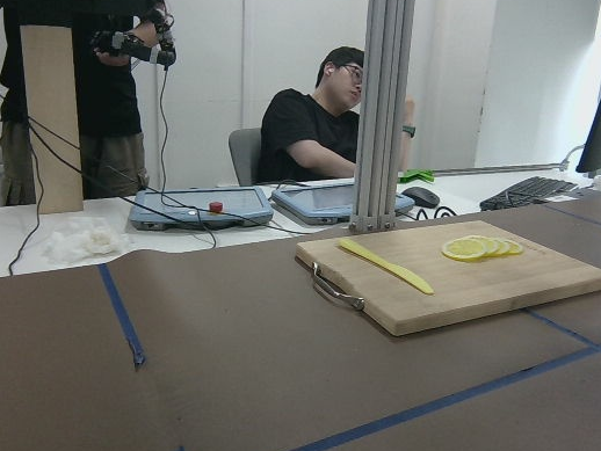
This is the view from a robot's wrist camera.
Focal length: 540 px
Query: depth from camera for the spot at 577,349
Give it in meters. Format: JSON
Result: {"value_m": 0.520}
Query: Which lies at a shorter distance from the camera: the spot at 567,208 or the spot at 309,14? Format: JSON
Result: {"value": "spot at 567,208"}
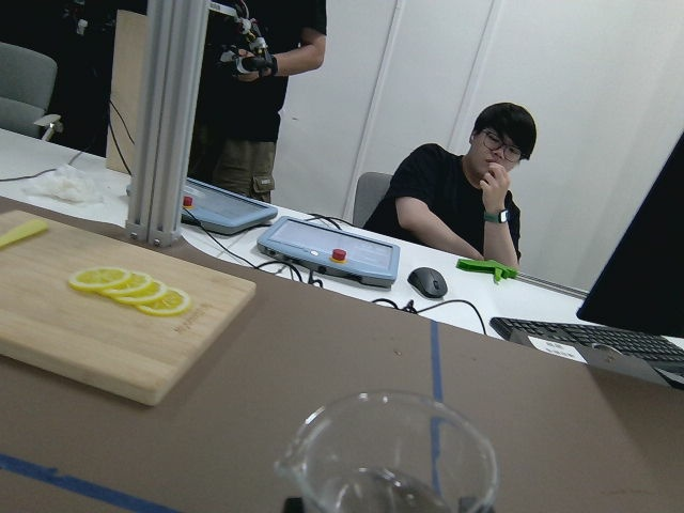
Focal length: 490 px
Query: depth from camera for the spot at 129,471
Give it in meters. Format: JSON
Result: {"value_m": 0.332}
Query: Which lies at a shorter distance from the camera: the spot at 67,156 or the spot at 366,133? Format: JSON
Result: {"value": "spot at 67,156"}
